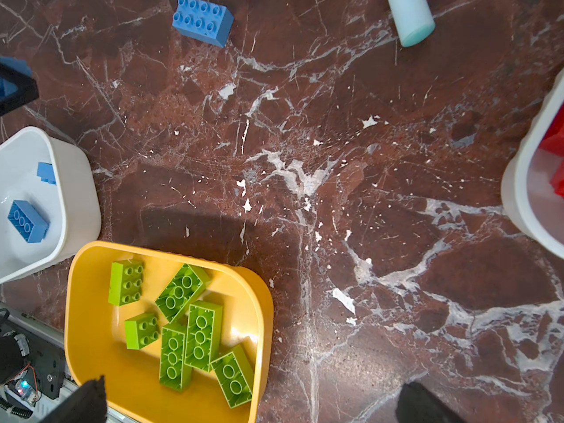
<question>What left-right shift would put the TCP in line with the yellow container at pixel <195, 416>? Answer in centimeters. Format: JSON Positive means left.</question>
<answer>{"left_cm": 5.1}</answer>
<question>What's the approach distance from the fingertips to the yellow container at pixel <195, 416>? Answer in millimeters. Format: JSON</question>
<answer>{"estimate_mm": 130}</answer>
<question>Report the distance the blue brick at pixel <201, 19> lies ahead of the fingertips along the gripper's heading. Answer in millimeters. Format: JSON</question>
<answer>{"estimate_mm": 323}</answer>
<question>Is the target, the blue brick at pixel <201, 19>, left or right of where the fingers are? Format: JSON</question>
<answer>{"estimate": "left"}</answer>
